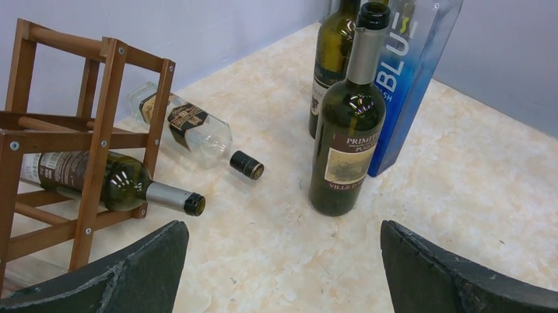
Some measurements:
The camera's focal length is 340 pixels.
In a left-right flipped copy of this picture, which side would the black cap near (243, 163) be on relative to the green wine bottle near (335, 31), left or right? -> right
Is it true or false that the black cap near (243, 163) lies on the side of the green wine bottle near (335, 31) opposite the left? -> false
